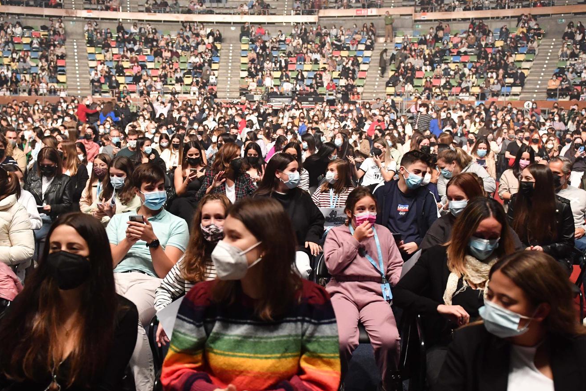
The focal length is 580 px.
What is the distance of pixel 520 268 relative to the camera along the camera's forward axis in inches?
79.8

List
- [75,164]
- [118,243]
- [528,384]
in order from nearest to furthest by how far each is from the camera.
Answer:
[528,384] < [118,243] < [75,164]

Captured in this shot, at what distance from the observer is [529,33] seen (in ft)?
78.8

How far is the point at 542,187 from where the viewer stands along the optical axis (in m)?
4.27

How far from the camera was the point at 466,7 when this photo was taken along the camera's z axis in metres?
25.9

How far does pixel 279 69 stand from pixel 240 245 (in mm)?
24021

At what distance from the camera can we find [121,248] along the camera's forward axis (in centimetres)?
362

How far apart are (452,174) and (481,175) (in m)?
1.10

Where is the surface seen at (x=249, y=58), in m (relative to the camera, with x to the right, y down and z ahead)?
(-2.01, -6.20, 26.20)

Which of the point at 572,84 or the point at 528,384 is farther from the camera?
the point at 572,84

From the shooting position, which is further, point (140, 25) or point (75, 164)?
point (140, 25)

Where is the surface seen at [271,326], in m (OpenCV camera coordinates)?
(-0.08, 0.47, 2.06)

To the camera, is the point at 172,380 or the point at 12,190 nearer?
the point at 172,380

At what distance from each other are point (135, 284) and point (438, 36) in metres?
24.1

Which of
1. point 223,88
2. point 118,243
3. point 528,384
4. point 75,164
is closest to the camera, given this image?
point 528,384

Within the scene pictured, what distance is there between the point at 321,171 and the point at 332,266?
477cm

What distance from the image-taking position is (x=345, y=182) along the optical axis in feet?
23.8

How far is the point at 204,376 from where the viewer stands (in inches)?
79.9

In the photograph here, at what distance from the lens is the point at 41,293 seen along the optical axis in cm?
222

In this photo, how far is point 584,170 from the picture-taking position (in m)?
10.5

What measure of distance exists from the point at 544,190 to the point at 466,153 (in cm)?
296

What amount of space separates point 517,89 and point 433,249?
21107 mm

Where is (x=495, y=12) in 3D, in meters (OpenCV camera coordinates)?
(8.64, -7.82, 25.21)
